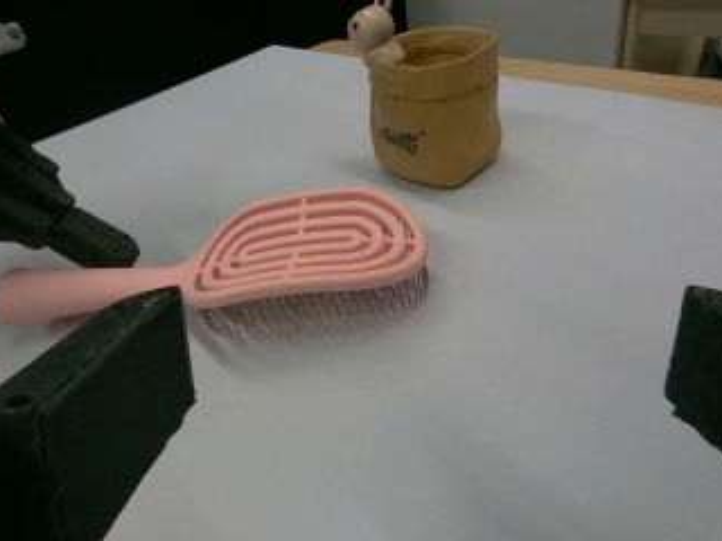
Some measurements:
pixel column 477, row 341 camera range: 207mm
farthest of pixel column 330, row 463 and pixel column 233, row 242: pixel column 233, row 242
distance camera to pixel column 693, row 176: 264mm
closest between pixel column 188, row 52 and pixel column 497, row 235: pixel column 497, row 235
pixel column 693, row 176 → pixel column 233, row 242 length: 254mm
